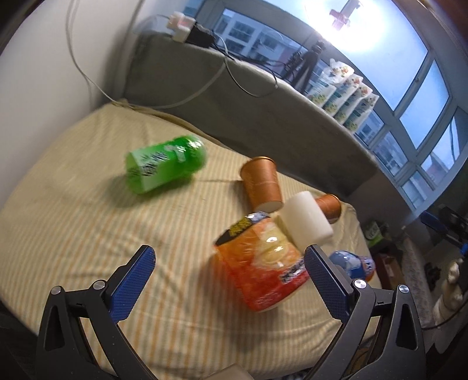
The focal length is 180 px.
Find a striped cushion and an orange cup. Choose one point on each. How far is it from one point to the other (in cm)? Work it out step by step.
Striped cushion: pixel (88, 234), depth ≈ 15.8 cm
Orange cup: pixel (259, 176), depth ≈ 30.1 cm
Offset across the image ≈ 22.8 cm
Depth offset = 30.1 - 15.8 = 14.3 cm
Total distance = √(offset across the image² + depth offset²) = √(22.8² + 14.3²) = 26.9 cm
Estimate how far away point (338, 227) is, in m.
0.41
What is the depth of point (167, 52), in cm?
30.6
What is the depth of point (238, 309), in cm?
18.5
